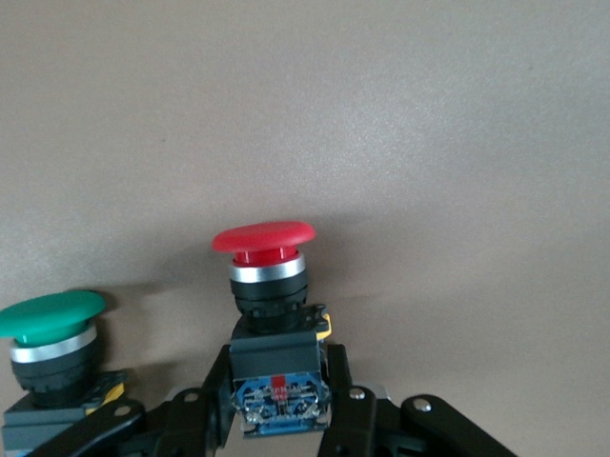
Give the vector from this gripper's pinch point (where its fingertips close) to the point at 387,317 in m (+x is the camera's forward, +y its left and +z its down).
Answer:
(0.000, -0.047, -0.021)

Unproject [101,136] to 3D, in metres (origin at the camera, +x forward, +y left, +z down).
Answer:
(0.159, 0.089, -0.041)

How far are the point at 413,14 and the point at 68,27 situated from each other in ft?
0.480

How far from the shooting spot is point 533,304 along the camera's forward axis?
163 millimetres

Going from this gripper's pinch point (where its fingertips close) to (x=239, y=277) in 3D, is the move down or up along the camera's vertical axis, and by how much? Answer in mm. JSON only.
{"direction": "up", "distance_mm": 42}

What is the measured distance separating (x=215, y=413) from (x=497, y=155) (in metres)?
0.150

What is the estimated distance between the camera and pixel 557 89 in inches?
6.12

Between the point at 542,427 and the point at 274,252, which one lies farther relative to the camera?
the point at 542,427

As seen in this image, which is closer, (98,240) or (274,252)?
(274,252)

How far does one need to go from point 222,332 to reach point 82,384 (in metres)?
0.059

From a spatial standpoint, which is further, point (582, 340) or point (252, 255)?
point (582, 340)

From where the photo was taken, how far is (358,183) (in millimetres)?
160

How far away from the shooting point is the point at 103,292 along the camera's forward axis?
16.5cm

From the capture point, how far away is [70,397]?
0.481 ft

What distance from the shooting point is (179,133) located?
15.9cm

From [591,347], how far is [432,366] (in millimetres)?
72

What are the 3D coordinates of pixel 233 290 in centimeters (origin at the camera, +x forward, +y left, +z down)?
(14.6, 2.9, 2.4)

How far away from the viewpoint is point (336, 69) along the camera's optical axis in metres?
0.156

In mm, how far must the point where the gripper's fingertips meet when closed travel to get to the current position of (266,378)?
25

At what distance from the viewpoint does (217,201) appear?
161 mm

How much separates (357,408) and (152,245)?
11.0 centimetres

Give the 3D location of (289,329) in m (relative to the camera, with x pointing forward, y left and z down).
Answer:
(0.142, 0.007, 0.038)

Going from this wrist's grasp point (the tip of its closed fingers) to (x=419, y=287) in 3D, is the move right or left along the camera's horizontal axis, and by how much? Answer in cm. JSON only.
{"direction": "right", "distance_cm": 6.1}

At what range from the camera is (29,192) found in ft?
0.529

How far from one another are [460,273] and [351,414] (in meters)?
0.087
